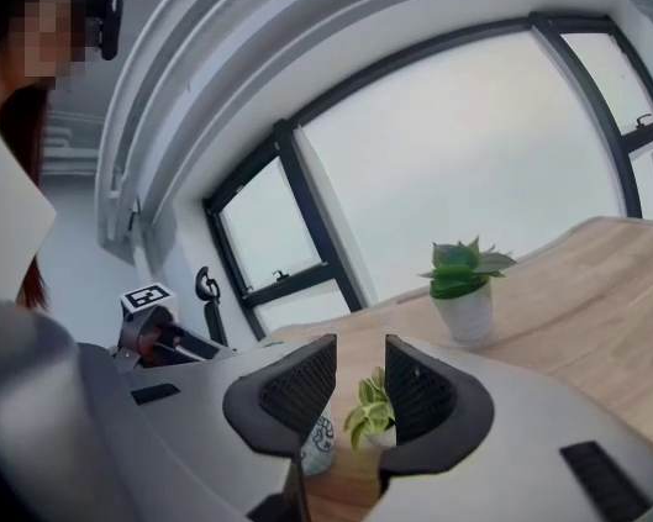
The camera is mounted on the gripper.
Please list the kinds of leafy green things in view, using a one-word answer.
Plants
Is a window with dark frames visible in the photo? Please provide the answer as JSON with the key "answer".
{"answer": "yes"}
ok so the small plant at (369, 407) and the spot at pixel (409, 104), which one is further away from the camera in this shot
The spot at pixel (409, 104).
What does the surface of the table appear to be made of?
The surface of the table appears to be made of wood.
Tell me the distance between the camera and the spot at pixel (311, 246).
Approx. 1084 mm.
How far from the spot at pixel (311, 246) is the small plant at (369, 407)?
Approx. 960 mm.
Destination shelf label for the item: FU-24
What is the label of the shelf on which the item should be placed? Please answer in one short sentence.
The item should be placed on the shelf labelled FU-24.
